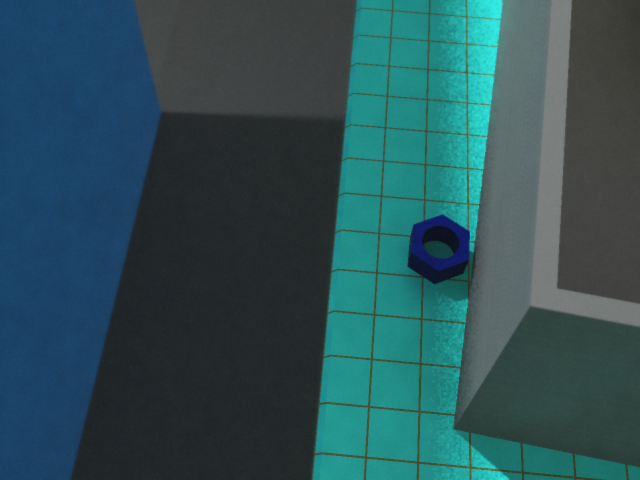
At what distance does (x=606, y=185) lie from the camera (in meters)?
0.231

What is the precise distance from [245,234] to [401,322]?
0.967 m

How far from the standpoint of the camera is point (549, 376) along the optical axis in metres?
0.154

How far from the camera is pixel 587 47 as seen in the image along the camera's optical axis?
259 millimetres

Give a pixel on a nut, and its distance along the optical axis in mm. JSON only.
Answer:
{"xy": [445, 235], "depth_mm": 219}

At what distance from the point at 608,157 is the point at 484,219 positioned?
54mm

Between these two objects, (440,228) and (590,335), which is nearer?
(590,335)

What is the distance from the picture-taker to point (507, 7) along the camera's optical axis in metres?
0.253

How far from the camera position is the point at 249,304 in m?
1.109

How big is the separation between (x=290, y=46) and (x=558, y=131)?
125.9 centimetres

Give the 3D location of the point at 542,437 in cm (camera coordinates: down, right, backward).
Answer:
(4.8, 5.5, -18.7)

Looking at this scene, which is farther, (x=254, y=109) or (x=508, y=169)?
(x=254, y=109)

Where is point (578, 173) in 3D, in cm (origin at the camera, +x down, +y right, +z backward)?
(-2.0, 7.9, -23.3)

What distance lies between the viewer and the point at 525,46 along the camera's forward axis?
0.194 meters

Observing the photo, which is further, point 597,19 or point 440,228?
point 597,19

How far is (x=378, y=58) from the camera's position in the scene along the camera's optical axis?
0.258 metres

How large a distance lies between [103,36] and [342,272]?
83.1cm

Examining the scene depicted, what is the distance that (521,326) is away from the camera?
0.452ft
